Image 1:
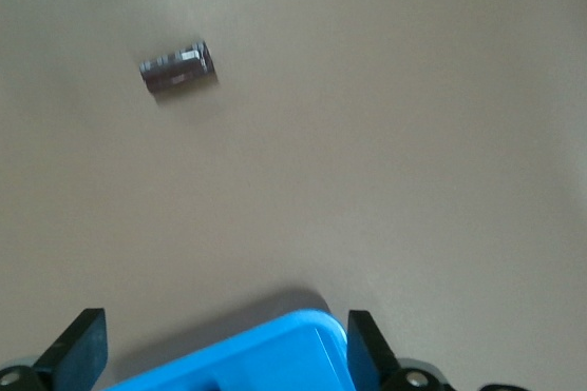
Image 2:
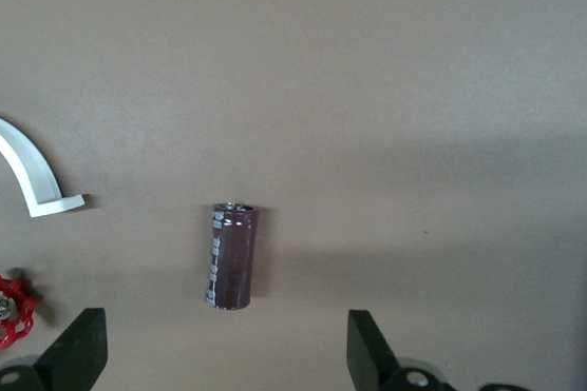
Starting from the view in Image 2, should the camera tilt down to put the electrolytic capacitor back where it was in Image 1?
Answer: yes
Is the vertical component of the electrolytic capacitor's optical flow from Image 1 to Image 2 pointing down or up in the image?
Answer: down
